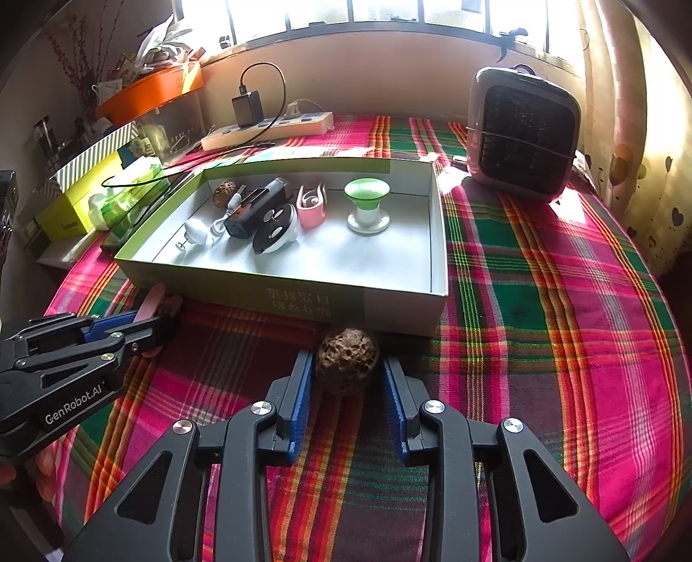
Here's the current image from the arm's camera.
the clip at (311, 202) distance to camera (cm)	21
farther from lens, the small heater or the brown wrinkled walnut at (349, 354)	small heater
